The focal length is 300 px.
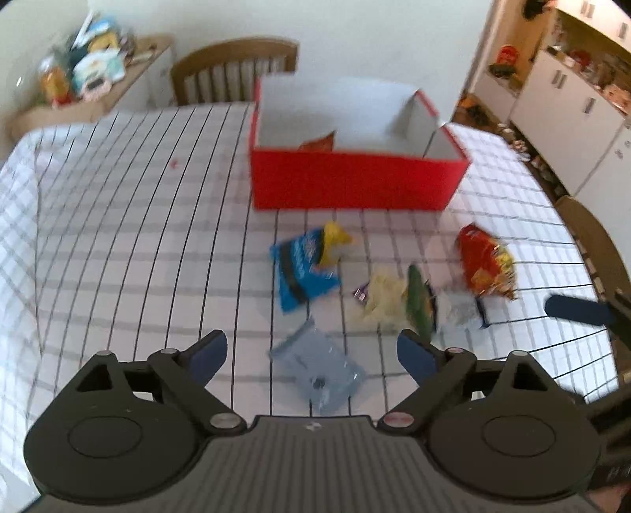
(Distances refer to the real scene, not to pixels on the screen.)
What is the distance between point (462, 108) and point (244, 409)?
302.2 centimetres

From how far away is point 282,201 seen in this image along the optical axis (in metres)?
0.369

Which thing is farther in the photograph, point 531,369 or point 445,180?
point 445,180

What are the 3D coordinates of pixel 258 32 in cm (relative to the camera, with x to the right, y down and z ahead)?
(-20.7, -87.9, 85.4)

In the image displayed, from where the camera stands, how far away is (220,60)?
75.2cm

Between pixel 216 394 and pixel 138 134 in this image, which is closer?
pixel 216 394

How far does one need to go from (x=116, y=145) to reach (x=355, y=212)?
0.474 m

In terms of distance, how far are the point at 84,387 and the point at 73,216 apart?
44.6cm

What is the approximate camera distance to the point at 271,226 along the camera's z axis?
372 millimetres

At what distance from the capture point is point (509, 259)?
0.305 m

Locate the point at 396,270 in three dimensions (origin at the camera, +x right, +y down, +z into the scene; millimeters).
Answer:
(103, 8, 354)

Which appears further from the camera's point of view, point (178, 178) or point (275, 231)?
point (178, 178)

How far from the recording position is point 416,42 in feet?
2.981

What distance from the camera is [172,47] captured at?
2.677 feet

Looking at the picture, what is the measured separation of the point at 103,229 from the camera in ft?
1.138

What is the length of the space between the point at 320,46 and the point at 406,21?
14.65 inches

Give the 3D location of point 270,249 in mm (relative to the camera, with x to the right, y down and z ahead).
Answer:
(-51, -16, 353)

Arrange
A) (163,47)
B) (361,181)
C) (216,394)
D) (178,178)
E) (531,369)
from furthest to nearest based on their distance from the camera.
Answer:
(163,47) > (178,178) > (361,181) > (216,394) > (531,369)

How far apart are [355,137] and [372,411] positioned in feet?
1.444

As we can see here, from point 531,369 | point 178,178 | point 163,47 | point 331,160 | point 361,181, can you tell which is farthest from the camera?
point 163,47

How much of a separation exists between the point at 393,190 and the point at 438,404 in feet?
1.096

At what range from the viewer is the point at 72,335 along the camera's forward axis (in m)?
0.263

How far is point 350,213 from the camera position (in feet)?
1.299
